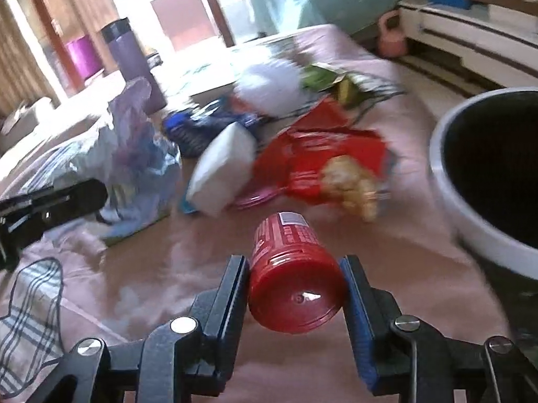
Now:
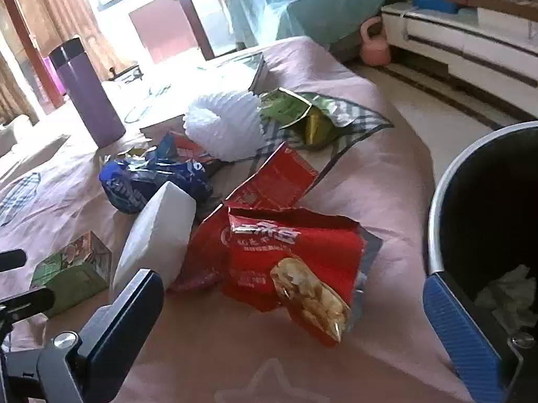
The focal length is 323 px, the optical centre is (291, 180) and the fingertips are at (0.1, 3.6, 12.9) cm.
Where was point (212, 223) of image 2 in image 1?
[274, 146]
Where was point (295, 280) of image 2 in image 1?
[339, 177]
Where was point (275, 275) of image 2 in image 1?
[325, 174]
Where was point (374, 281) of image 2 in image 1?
[394, 187]
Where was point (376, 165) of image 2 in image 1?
[395, 117]
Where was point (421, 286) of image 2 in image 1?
[428, 188]
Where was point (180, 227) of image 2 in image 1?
[247, 152]
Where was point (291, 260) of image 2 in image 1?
[339, 158]
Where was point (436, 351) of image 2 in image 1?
[442, 231]
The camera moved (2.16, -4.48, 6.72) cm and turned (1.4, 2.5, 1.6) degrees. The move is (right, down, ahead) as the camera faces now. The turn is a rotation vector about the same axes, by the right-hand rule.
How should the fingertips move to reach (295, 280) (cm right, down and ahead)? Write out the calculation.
In image 1: (339, 177)
Lens distortion: small
Without the rotation = (339, 177) rotated by (-1.4, -2.5, -1.6) degrees = (325, 184)
Shift in y = 184 − 280 = -96 px
Pixels from centre = 184 − 180 = 4 px
Depth = (focal length × move down − pixels from centre × move ahead) ÷ shift = (323 × (-4.48) − 4 × 6.72) ÷ (-96) = (-1447.04 − 26.88) ÷ (-96) = -1473.92 ÷ (-96) = 15.4 cm
Right of the camera = (x − centre x) × depth ÷ focal length = (295 − 291) × 15.4 ÷ 323 = 0.2 cm
Down from the camera = (y − centre y) × depth ÷ focal length = (280 − 180) × 15.4 ÷ 323 = 4.8 cm
Offset = (right, down, depth) − fingertips = (0.2, 4.8, 15.4) − (0.1, 3.6, 12.9) = (0.1, 1.2, 2.5) cm
Is that point where the fingertips would close? no
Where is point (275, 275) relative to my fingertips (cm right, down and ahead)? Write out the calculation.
In image 1: (325, 174)
Lens distortion: small
Without the rotation = (325, 174) rotated by (-1.4, -2.5, -1.6) degrees = (311, 181)
Shift in y = 181 − 275 = -94 px
Pixels from centre = 181 − 180 = 1 px
Depth = (focal length × move down − pixels from centre × move ahead) ÷ shift = (323 × (-4.48) − 1 × 6.72) ÷ (-94) = (-1447.04 − 6.72) ÷ (-94) = -1453.76 ÷ (-94) = 15.5 cm
Right of the camera = (x − centre x) × depth ÷ focal length = (275 − 291) × 15.5 ÷ 323 = -0.8 cm
Down from the camera = (y − centre y) × depth ÷ focal length = (275 − 180) × 15.5 ÷ 323 = 4.6 cm
Offset = (right, down, depth) − fingertips = (-0.8, 4.6, 15.5) − (0.1, 3.6, 12.9) = (-0.9, 1.0, 2.6) cm
Is that point where the fingertips would close? no
